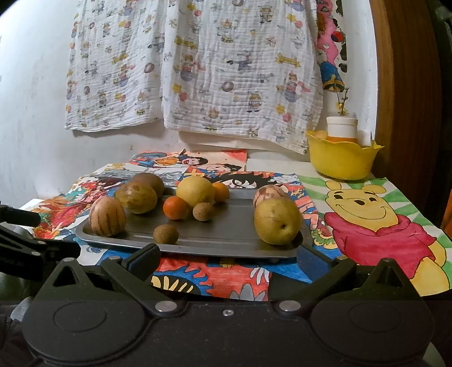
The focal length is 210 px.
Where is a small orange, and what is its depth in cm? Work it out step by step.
Location: (175, 207)
Edge pixels: (163, 202), (186, 214)
Span in pixels = sqrt((186 - 163)**2 + (214 - 202)**2) = 26 px
Physical span ~ 3.7 cm
Distance from the camera = focal length * physical span / span in pixels = 210 * 3.7 / 26 = 29.9 cm
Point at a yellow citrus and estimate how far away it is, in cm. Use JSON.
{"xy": [195, 191], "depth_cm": 30.3}
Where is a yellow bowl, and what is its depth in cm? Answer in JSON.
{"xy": [343, 159], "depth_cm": 42.1}
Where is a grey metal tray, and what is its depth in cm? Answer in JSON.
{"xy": [232, 225], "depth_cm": 28.6}
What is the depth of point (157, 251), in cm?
11.3
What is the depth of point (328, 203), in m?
0.354
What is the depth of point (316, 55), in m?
0.483
